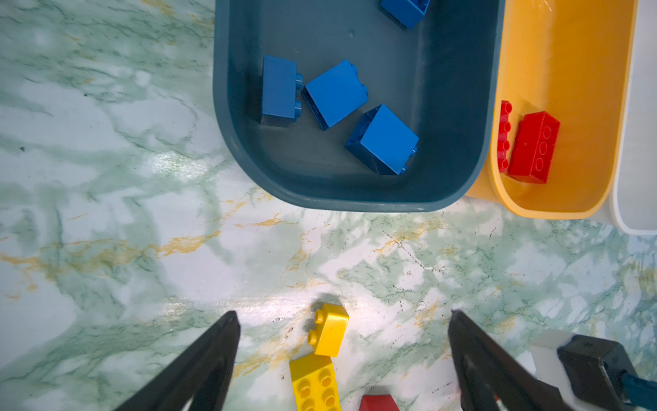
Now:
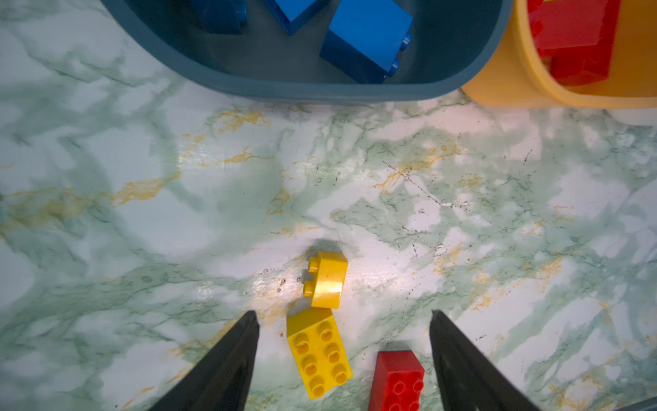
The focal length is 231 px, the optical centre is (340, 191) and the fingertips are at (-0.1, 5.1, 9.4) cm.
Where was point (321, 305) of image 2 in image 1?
[323, 353]
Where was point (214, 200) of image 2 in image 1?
[244, 256]
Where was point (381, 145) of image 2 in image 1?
[382, 218]
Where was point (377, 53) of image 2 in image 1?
[392, 161]
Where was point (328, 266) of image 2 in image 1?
[333, 319]
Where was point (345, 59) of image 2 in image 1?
[366, 158]
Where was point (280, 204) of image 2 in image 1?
[297, 262]
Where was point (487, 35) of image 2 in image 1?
[471, 167]
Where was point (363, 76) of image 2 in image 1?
[378, 170]
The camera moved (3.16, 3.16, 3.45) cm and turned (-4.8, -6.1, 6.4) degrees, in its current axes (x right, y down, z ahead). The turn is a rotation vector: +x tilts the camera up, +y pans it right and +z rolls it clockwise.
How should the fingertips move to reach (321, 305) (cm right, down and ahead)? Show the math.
Same point in image 1: (323, 353)
Lens distortion: small
Without the rotation = (323, 353) rotated by (4.8, 6.1, -6.4) degrees = (364, 325)
Parallax in x = 364 − 321 = 43 px
Pixels from centre = 364 − 340 = 24 px
Depth = (focal length × move right − pixels from centre × move ahead) / parallax = (231 × 3.16 − 24 × 3.45) / 43 = (729.96 − 82.8) / 43 = 647.16 / 43 = 15.1 cm
Right of the camera ≈ -1.3 cm
Down from the camera ≈ 6.9 cm
From the fingertips = (right, down, depth) − fingertips = (-1.3, 6.9, 15.1) − (-0.1, 5.1, 9.4) = (-1.2, 1.8, 5.7) cm
Between the fingers? no
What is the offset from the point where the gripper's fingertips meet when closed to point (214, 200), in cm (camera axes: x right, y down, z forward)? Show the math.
Same point in image 1: (244, 256)
Lens distortion: small
Without the rotation = (244, 256) rotated by (4.8, 6.1, -6.4) degrees = (280, 242)
Parallax in x = 280 − 214 = 66 px
Pixels from centre = 280 − 340 = -60 px
Depth = (focal length × move right − pixels from centre × move ahead) / parallax = (231 × 3.16 − (-60) × 3.45) / 66 = (729.96 − (-207)) / 66 = 936.96 / 66 = 14.2 cm
Right of the camera = (x − centre x) × depth / focal length = (214 − 340) × 14.2 / 231 = -7.7 cm
Down from the camera = (y − centre y) × depth / focal length = (200 − 191) × 14.2 / 231 = 0.6 cm
From the fingertips = (right, down, depth) − fingertips = (-7.7, 0.6, 14.2) − (-0.1, 5.1, 9.4) = (-7.6, -4.5, 4.8) cm
Between the fingers? no
